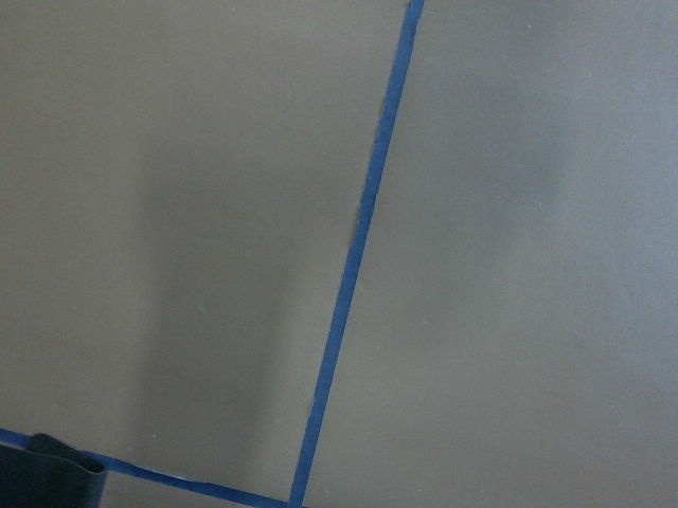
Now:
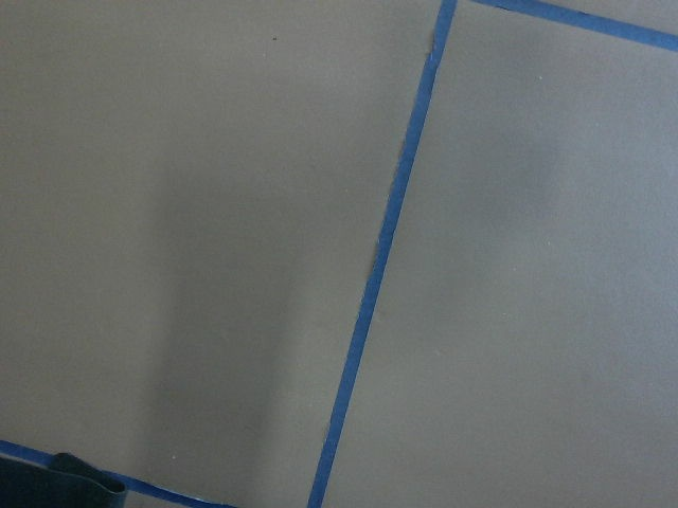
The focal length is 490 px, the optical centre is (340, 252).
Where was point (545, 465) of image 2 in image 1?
[538, 435]
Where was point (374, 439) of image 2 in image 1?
[360, 413]
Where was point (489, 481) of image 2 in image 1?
[481, 453]
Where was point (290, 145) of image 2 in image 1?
[264, 106]
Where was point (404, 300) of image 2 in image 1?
[388, 267]
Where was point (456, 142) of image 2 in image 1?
[439, 98]
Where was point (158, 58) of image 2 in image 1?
[121, 16]
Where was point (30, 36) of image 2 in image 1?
out of view
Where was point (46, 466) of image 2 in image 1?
[22, 447]
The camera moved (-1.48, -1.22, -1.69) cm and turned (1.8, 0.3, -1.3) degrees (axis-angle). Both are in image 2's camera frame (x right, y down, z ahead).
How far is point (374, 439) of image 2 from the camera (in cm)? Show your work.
Same point in image 1: (360, 413)
Lens distortion: small
Corrected for the turn = (360, 413) rotated by (-1.8, -0.3, 1.3) degrees = (354, 431)
Parallax in x = 354 − 374 = -20 px
Pixels from centre = 354 − 340 = 14 px
Depth = (focal length × move right − pixels from centre × move ahead) / parallax = (490 × (-1.48) − 14 × (-1.69)) / (-20) = (-725.2 − (-23.66)) / (-20) = -701.54 / (-20) = 35.1 cm
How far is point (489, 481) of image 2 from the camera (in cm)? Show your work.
Same point in image 1: (481, 453)
Lens distortion: small
Corrected for the turn = (481, 453) rotated by (-1.8, -0.3, 1.3) degrees = (475, 474)
Parallax in x = 475 − 489 = -14 px
Pixels from centre = 475 − 340 = 135 px
Depth = (focal length × move right − pixels from centre × move ahead) / parallax = (490 × (-1.48) − 135 × (-1.69)) / (-14) = (-725.2 − (-228.15)) / (-14) = -497.05 / (-14) = 35.5 cm
